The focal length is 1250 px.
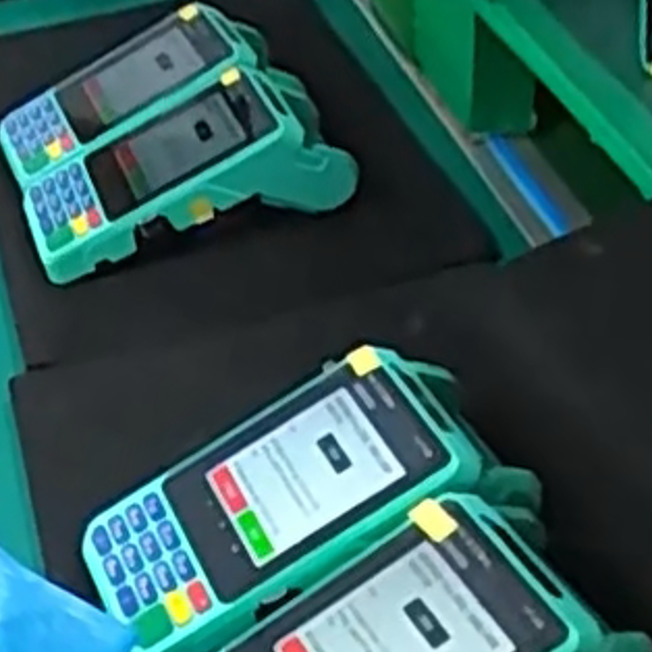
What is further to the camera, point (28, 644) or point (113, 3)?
point (113, 3)

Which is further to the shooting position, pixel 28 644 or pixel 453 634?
pixel 453 634

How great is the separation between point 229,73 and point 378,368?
0.25m

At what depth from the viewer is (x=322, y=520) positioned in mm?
471

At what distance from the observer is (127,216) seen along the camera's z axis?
2.088 feet

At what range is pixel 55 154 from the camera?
0.70 meters

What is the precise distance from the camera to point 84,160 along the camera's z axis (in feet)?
2.22

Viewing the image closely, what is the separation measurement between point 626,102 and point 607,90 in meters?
0.01

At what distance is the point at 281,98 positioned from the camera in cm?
68.0

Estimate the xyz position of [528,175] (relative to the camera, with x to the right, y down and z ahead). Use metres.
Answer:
(0.113, -0.084, 0.716)

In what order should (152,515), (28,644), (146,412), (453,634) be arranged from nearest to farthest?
(28,644) < (453,634) < (152,515) < (146,412)

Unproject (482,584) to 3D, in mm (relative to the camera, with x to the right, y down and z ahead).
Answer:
(53, 87, 428)

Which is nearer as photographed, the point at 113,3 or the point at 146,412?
the point at 146,412

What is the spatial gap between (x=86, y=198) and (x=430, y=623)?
0.33 metres

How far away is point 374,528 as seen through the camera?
456 millimetres

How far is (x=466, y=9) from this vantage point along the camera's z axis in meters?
0.67

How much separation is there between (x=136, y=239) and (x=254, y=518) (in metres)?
0.21

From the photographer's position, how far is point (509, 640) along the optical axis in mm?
413

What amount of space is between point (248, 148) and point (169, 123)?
0.07m

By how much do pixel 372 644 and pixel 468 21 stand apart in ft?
1.22

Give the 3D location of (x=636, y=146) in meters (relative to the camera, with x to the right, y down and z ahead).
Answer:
(0.134, -0.078, 0.559)

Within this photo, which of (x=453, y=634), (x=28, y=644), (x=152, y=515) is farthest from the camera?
(x=152, y=515)

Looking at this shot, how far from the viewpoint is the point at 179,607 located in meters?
0.46
